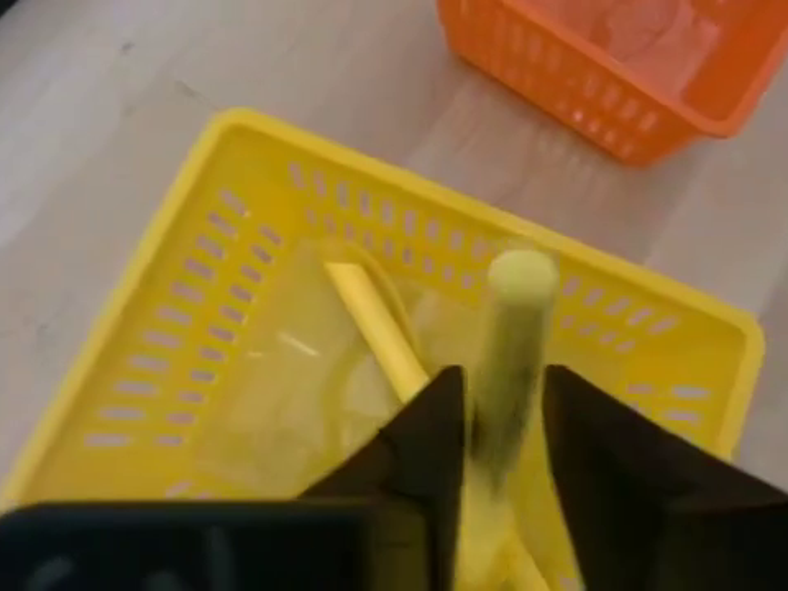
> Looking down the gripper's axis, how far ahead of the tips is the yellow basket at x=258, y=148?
5.4 centimetres
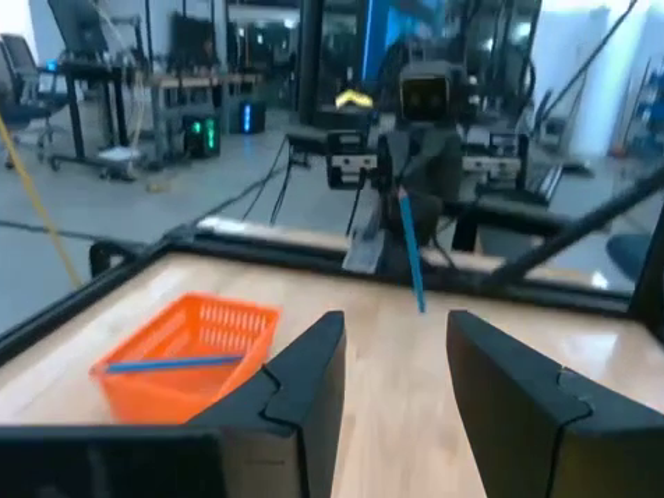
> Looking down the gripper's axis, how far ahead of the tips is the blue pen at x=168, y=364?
25.6 centimetres
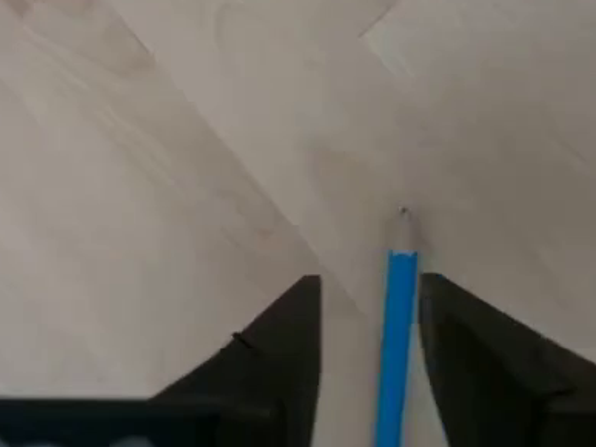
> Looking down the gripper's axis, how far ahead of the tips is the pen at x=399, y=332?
1.5 centimetres
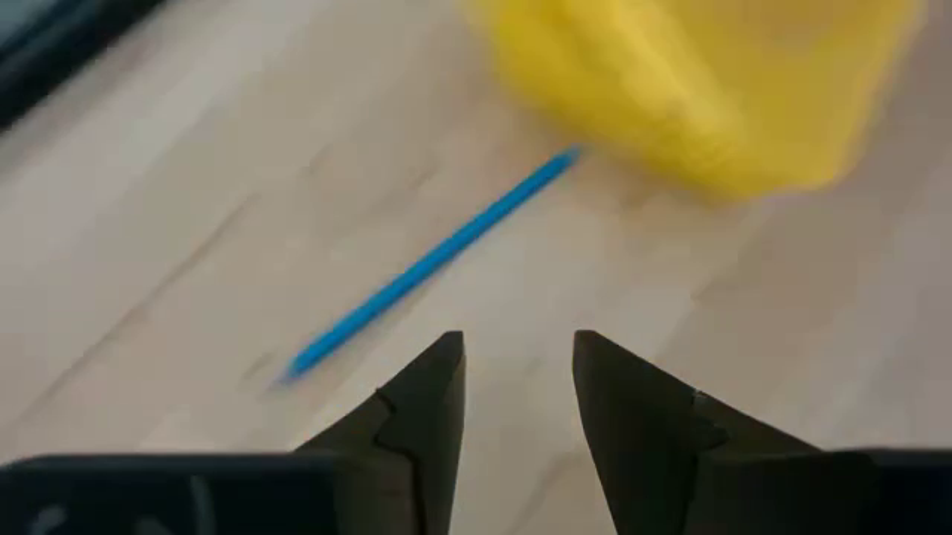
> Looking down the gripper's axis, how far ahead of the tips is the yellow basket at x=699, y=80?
9.7 centimetres
